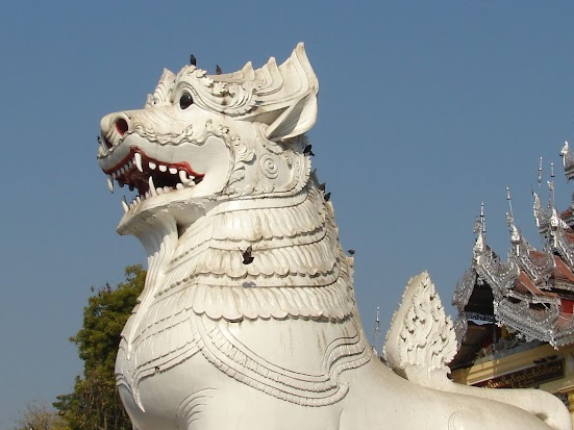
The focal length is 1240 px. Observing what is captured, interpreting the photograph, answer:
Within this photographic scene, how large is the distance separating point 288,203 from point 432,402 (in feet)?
3.91

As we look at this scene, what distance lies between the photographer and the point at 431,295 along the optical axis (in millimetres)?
6629

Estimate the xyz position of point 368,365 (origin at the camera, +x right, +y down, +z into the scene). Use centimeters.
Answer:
(38, 71, 581)

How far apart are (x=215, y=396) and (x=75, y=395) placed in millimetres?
23142

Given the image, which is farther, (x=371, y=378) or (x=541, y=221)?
(x=541, y=221)

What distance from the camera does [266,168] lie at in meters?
5.86

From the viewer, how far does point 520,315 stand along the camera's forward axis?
22.8 metres

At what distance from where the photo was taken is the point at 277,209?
19.1ft

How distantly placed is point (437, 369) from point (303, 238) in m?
1.25

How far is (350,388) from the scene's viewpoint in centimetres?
564

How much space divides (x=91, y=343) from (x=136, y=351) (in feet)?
66.4

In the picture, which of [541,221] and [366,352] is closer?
[366,352]

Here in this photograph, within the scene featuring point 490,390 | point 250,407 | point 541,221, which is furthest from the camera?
point 541,221

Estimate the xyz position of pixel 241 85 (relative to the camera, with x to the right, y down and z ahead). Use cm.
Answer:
(-22, -62, 596)

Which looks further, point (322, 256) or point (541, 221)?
point (541, 221)

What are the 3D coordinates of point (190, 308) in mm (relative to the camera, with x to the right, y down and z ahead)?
(-431, 417, 5510)

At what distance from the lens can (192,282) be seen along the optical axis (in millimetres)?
5629

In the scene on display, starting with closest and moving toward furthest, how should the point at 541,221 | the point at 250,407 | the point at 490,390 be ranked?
the point at 250,407 < the point at 490,390 < the point at 541,221

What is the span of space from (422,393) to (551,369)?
1734 centimetres

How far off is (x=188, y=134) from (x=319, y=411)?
1.43m

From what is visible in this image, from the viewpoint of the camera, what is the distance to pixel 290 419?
212 inches

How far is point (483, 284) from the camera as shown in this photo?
25206 mm

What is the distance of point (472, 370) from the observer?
81.8 ft
